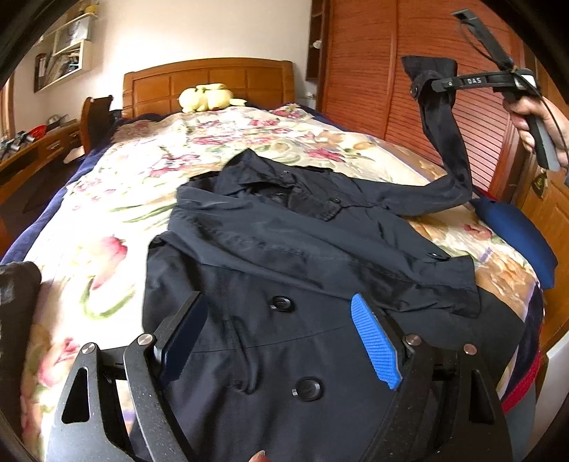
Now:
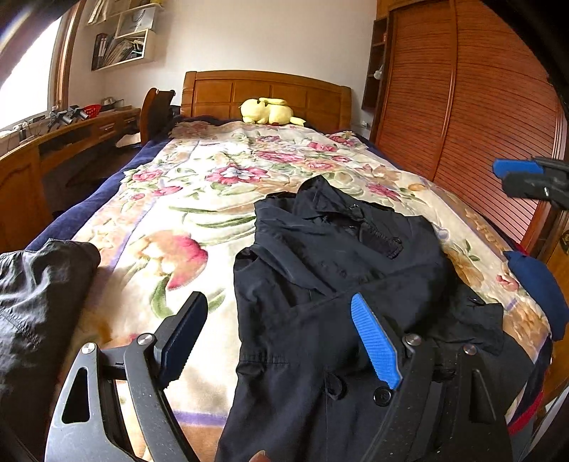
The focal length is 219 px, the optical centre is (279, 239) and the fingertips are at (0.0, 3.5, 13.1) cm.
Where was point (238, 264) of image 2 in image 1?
[150, 253]
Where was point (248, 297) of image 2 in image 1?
[152, 285]
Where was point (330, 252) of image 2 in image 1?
[249, 225]
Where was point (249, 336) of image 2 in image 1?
[150, 325]
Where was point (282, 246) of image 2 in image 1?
[192, 227]
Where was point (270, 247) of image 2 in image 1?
[179, 230]
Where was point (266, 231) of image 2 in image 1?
[178, 215]
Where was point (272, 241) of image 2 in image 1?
[183, 224]
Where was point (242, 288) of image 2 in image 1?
[149, 276]
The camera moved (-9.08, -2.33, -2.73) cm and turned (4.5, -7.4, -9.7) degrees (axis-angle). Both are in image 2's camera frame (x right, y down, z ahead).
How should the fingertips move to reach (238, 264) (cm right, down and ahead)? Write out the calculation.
In image 1: (150, 253)
Lens distortion: too large to triangulate
Estimated depth ≈ 32.4 cm
Right of the camera ≈ -6.2 cm
Down from the camera ≈ 3.8 cm
Offset = (right, down, depth) - fingertips = (-6.2, 3.8, 32.4) - (0.0, 3.5, 13.1) = (-6.2, 0.3, 19.3) cm
Between the fingers? no
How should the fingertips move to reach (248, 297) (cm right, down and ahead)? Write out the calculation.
In image 1: (152, 285)
Lens distortion: too large to triangulate
Estimated depth ≈ 27.0 cm
Right of the camera ≈ -4.0 cm
Down from the camera ≈ 7.5 cm
Offset = (right, down, depth) - fingertips = (-4.0, 7.5, 27.0) - (0.0, 3.5, 13.1) = (-4.0, 4.0, 13.9) cm
Between the fingers? no
